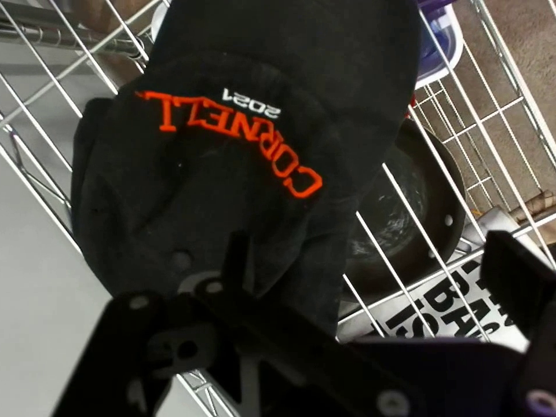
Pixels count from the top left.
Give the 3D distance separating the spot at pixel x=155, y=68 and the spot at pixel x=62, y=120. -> about 0.783 m
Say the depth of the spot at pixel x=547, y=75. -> about 1.099 m
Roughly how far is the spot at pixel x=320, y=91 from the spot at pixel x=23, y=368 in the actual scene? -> about 0.539 m
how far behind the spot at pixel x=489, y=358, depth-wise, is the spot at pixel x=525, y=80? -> about 1.022 m
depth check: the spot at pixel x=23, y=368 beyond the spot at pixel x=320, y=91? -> yes
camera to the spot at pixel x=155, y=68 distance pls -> about 0.229 m
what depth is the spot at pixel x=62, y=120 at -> about 0.902 m
